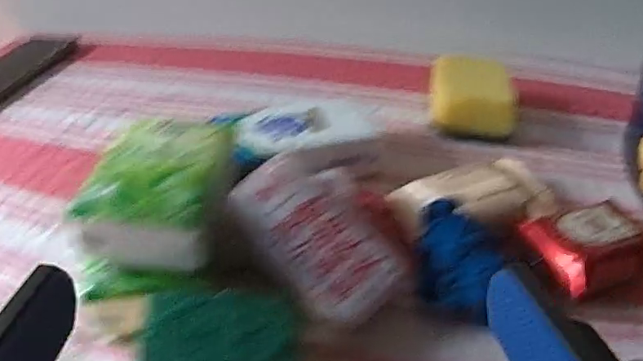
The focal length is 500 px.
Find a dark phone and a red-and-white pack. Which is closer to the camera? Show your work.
Dark phone: at (6, 78), depth ≈ 37.7 cm
Red-and-white pack: at (323, 245), depth ≈ 18.0 cm
Compare the depths: 18.0 < 37.7
Closer: red-and-white pack
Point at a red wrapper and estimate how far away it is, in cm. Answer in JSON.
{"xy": [580, 245], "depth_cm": 17.6}
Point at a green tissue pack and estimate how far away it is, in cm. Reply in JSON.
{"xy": [152, 197], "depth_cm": 17.4}
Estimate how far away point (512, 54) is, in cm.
39.5
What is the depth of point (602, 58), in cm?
37.3
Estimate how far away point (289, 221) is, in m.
0.182
